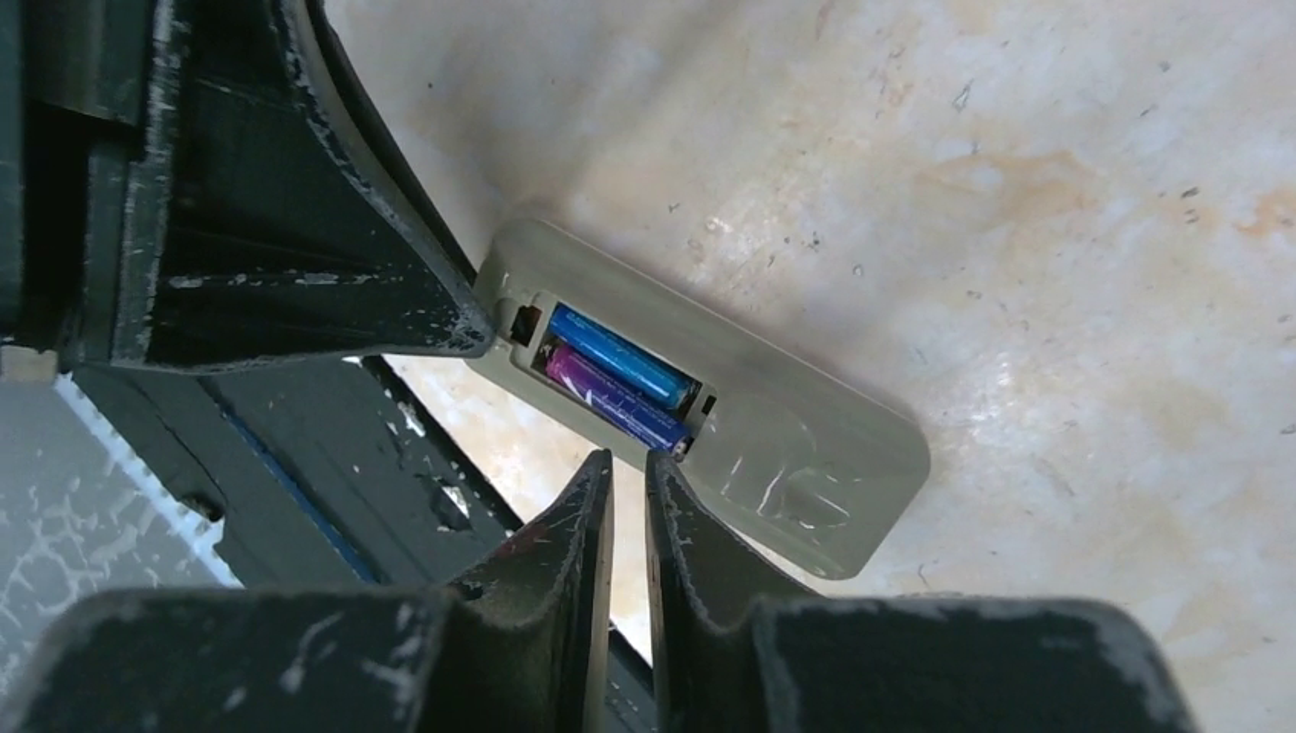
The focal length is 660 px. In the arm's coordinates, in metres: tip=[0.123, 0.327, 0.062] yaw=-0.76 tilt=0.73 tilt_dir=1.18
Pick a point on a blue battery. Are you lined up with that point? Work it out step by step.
Blue battery: at (622, 359)
Spot straight below the gripper: (662, 430)
Offset right in the image ≈ -0.012 m
Offset up in the image ≈ 0.018 m
Image right, in the arm's axes = (cos(yaw), sin(yaw)) = (cos(-0.76), sin(-0.76)) = (0.725, -0.689)
Image up, in the arm's axes = (-sin(yaw), cos(yaw)) = (0.689, 0.725)
Move = offset right × image right + offset up × image up = -0.012 × (0.725, -0.689) + 0.018 × (0.689, 0.725) = (0.004, 0.021) m
New position = tip + move = (0.123, 0.327) + (0.004, 0.021) = (0.127, 0.348) m
Length of the move = √(0.004² + 0.021²) = 0.021 m
Lined up (within 0.02 m)? 0.021 ≥ 0.02, so no
